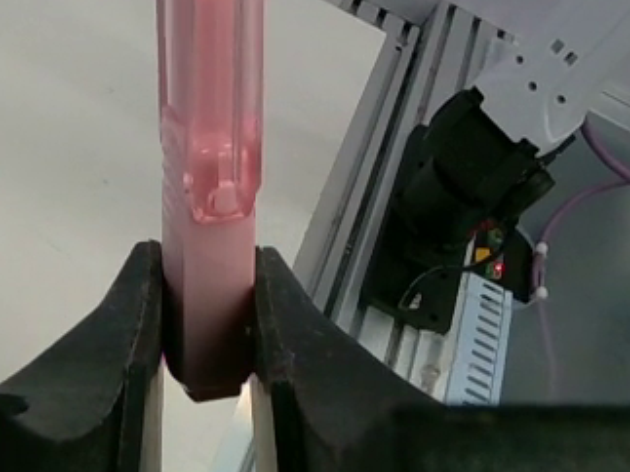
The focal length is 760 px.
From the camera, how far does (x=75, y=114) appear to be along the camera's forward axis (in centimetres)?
55.7

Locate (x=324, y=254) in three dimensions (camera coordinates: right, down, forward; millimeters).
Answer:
(6, 13, 586)

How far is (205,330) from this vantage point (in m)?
0.126

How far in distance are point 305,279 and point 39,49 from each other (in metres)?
0.277

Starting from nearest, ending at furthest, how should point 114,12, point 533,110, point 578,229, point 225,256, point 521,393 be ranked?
1. point 225,256
2. point 533,110
3. point 521,393
4. point 114,12
5. point 578,229

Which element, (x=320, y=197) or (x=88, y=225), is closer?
(x=88, y=225)

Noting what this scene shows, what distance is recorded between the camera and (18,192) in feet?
1.652

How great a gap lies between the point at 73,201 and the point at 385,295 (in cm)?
23.5

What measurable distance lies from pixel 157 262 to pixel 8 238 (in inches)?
15.49

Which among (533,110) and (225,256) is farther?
(533,110)

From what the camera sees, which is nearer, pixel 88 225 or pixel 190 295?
pixel 190 295

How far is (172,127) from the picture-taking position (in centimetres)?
11.1

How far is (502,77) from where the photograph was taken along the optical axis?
48.8cm

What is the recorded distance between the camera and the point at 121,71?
598mm

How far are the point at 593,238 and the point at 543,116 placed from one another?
0.856 ft

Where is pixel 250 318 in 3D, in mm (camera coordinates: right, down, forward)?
(-11, 14, 128)

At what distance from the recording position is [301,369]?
91mm

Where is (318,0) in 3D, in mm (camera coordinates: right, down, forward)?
(4, -236, 752)

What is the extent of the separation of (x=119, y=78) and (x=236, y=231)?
1.674 feet

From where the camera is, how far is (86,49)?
594mm

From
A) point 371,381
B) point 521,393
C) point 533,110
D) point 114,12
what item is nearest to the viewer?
point 371,381

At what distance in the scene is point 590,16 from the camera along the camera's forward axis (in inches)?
17.18

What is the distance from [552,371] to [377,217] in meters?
0.175
